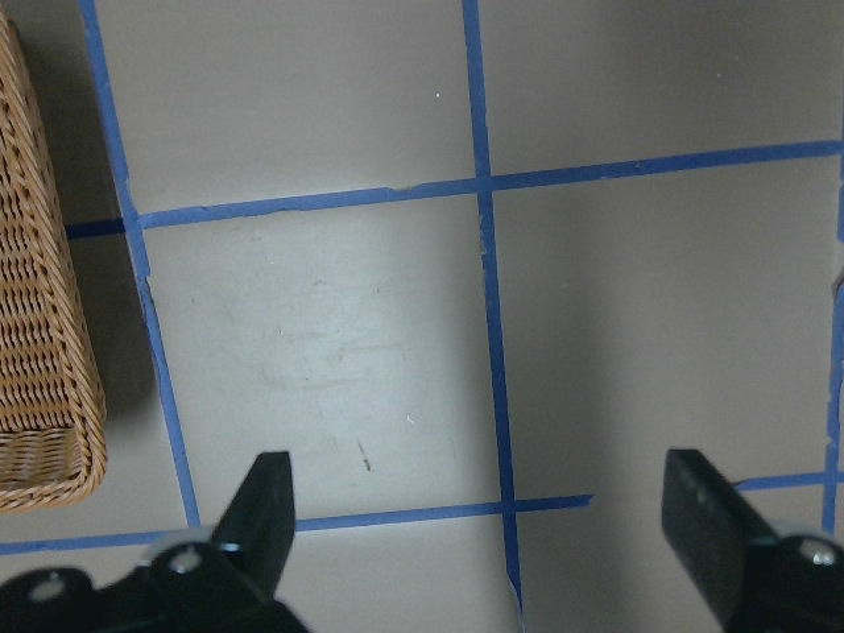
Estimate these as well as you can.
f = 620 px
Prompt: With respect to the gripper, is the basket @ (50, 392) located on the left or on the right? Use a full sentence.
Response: Relative to the end effector, the basket @ (50, 392) falls on the left.

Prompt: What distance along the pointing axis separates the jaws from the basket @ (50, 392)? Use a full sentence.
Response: The basket @ (50, 392) lies ahead of the gripper tips, along the gripper axis, by 25.0 centimetres.

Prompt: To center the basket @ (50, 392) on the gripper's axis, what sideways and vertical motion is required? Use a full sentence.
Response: The alignment correction needed for the basket @ (50, 392) in the gripper frame is 28.1 centimetres left and 6.9 centimetres down.

